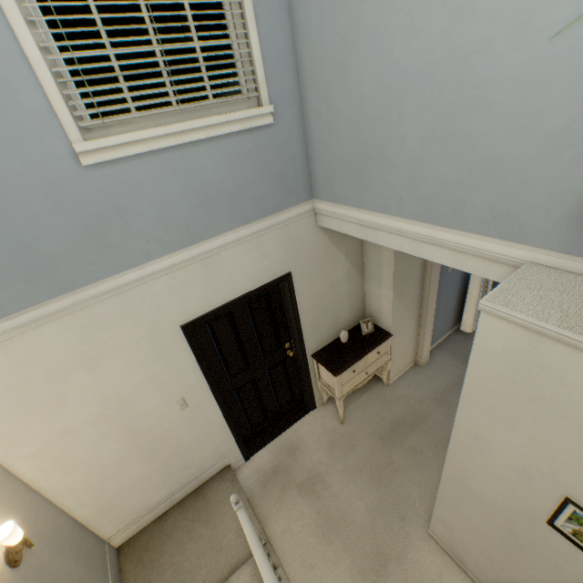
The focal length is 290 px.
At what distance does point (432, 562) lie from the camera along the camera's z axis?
2.55 m

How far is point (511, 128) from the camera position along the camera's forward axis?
1.30 meters

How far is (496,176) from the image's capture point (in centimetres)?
143

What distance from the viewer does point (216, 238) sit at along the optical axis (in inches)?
90.4

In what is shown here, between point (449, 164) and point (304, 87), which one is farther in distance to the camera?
point (304, 87)

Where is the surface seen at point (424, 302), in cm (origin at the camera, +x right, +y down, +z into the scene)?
(170, 14, 370)

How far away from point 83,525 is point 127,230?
2.63m

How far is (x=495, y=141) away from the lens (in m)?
1.37

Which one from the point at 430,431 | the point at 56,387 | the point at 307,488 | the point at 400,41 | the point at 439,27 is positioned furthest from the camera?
the point at 430,431

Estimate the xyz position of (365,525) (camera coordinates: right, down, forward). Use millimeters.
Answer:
(724, 2279, 2844)

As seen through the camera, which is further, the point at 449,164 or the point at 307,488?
the point at 307,488

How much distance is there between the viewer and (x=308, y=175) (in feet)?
8.42

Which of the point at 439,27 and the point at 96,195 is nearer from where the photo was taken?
the point at 439,27

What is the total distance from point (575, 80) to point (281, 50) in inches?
68.7

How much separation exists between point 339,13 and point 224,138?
1.00 m

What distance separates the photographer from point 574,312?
1141 mm

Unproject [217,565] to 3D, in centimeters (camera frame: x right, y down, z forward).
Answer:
(-67, 248, 264)

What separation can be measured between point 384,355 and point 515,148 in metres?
2.77

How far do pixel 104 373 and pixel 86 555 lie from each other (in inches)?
62.4

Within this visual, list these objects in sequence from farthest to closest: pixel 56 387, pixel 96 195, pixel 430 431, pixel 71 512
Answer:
pixel 430 431 > pixel 71 512 > pixel 56 387 > pixel 96 195

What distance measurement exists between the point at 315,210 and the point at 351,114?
0.90 metres

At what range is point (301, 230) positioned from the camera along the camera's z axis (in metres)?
2.74

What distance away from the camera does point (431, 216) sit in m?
1.81
